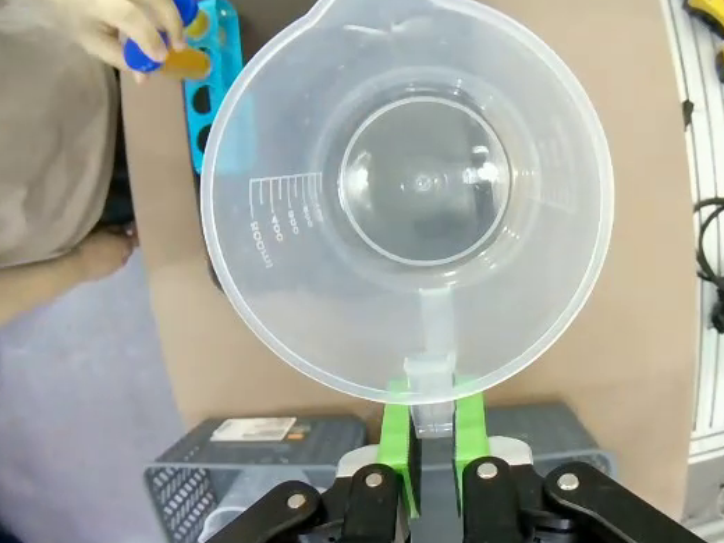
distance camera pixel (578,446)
The estimated depth of pixel (578,446) from the camera is 391 mm.
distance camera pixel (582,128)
The estimated depth of pixel (582,128) from the camera is 101 mm.
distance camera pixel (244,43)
The estimated depth of pixel (244,43) from the camera is 477 mm.
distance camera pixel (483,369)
The estimated depth of pixel (483,369) from the camera is 117 mm.
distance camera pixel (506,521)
The estimated depth of pixel (506,521) from the camera is 85 mm.
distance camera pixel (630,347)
The estimated depth of pixel (630,347) from the camera is 482 mm.
